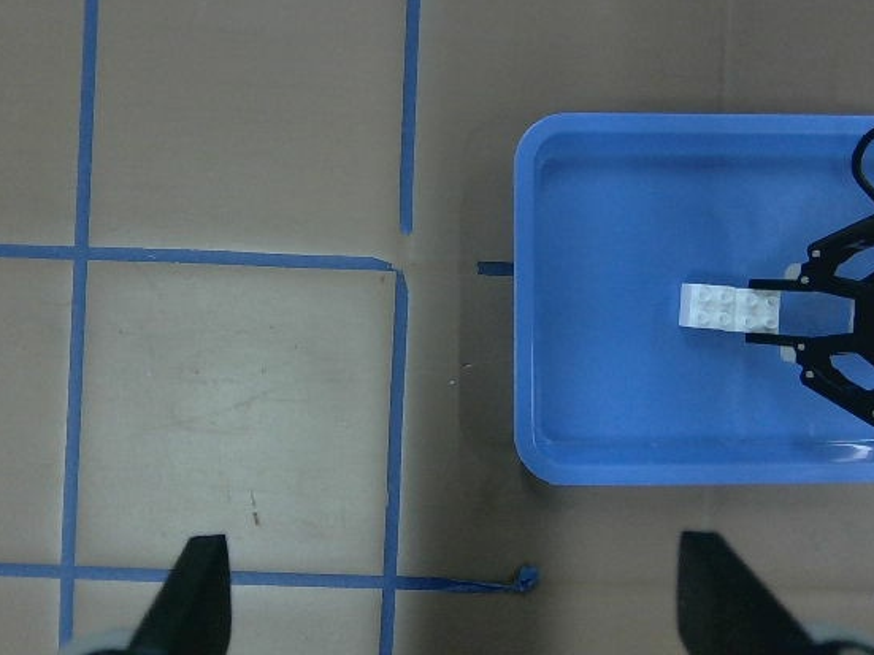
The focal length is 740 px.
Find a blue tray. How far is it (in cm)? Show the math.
Position in the image: (638, 206)
Endpoints: (709, 116), (709, 482)
Span in the image = 482 - 116 = 366 px
True span ≈ 26.3 cm
Distance from the camera = focal length × true span / span in the image = 740 × 26.3 / 366 = 53.2 cm
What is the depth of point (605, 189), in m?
0.558
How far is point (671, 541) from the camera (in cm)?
55.9
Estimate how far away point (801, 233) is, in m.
0.560
